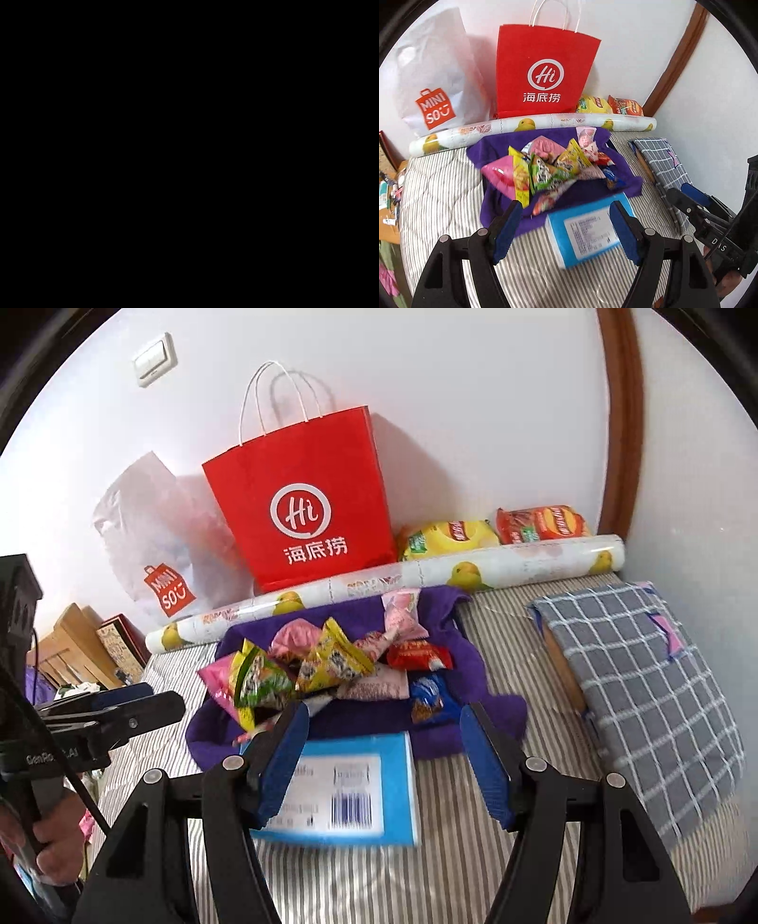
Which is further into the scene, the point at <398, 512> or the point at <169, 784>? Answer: The point at <398, 512>.
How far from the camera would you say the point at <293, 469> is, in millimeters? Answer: Around 313 mm.
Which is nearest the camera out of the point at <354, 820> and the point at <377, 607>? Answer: The point at <354, 820>.
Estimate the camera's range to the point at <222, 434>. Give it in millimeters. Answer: Around 342 mm.
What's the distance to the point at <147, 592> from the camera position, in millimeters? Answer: Around 396 mm.
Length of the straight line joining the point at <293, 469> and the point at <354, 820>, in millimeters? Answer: Around 375 mm.
